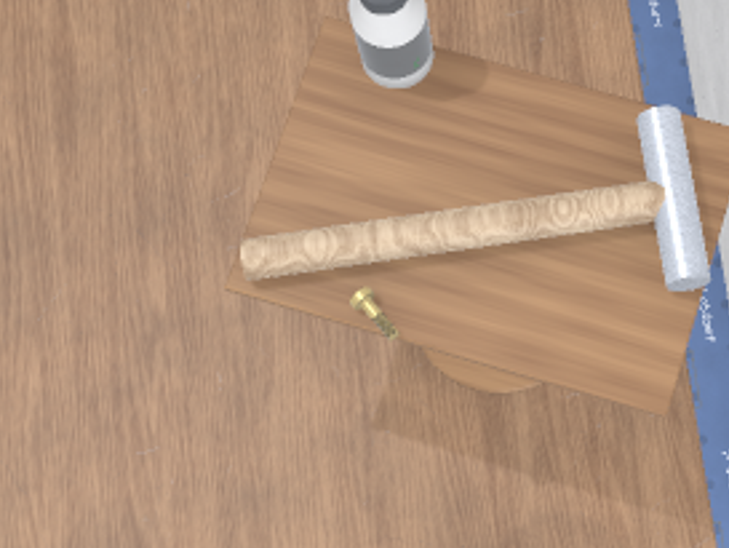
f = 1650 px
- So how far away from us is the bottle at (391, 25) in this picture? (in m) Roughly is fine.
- Approx. 0.98 m.
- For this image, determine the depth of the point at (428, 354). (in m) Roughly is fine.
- Approx. 1.19 m.
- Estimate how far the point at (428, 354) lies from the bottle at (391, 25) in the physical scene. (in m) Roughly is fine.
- Approx. 0.30 m.
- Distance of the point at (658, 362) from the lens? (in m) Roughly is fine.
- Approx. 0.97 m.
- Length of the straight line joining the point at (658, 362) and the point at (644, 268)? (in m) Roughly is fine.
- Approx. 0.06 m.
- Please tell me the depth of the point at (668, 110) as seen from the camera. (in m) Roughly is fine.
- Approx. 1.00 m.
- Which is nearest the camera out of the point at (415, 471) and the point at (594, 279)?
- The point at (594, 279).
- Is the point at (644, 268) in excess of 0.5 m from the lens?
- Yes.
